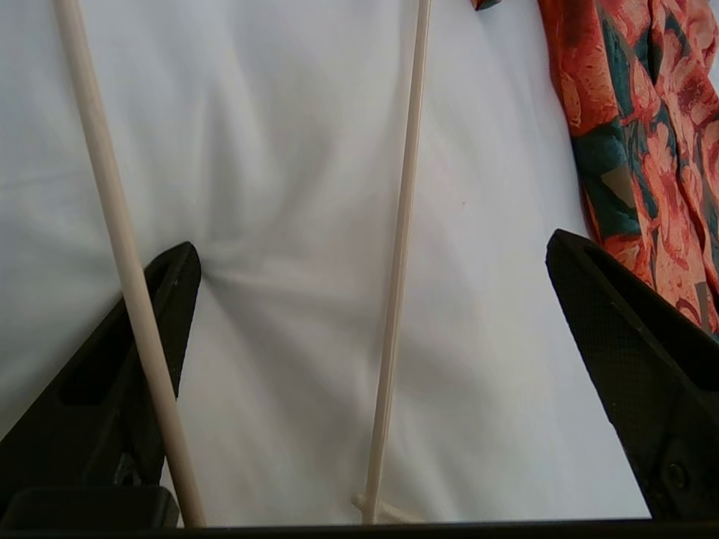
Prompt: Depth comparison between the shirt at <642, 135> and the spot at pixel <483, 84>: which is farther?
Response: the shirt at <642, 135>

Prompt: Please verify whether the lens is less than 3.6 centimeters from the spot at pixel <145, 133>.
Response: no

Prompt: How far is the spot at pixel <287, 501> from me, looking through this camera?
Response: 10 centimeters

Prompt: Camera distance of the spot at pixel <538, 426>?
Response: 18 centimeters

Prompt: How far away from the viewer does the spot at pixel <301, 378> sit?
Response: 10 centimeters

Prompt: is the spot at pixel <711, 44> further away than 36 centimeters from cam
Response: yes

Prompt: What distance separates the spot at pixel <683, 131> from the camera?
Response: 45 centimeters

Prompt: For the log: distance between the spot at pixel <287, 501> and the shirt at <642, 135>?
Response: 34 centimeters

